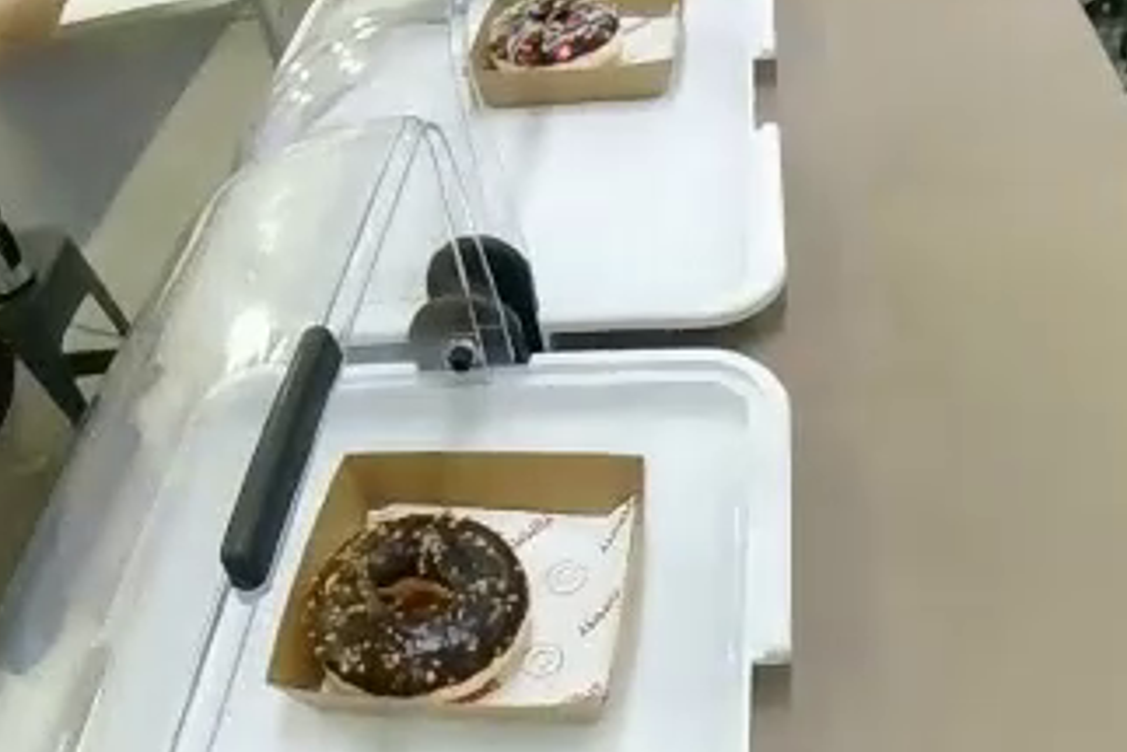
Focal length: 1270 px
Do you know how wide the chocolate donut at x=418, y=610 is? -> 9.2cm
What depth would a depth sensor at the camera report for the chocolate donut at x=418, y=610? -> 52.0cm
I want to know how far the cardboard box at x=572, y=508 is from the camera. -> 57.2cm
